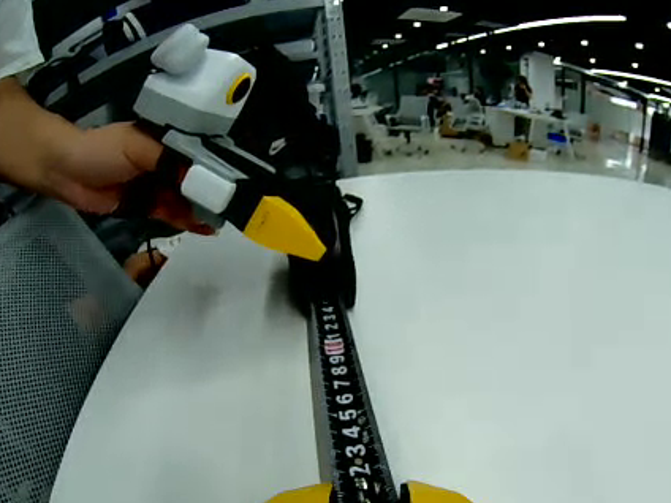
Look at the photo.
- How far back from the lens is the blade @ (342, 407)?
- 5.0 inches
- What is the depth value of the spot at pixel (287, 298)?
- 10.8 inches
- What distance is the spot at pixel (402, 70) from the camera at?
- 202.6 inches
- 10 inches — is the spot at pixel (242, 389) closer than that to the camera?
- yes
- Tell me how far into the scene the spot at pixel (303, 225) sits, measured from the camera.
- 8.4 inches
